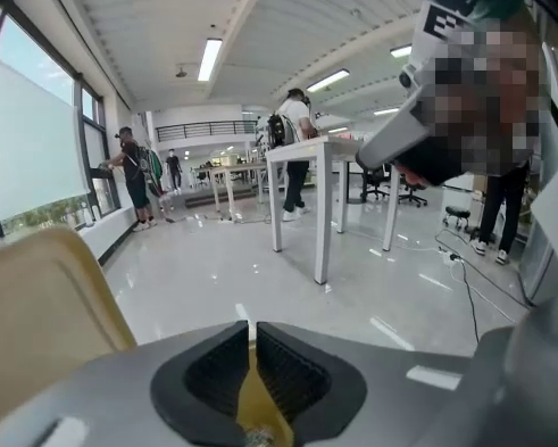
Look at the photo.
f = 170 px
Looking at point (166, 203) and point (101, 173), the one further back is point (166, 203).
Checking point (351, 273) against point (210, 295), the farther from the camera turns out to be point (351, 273).
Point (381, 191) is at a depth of 3.6 metres.
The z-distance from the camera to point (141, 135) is 2.3 metres.
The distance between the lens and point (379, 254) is 1.3 metres.
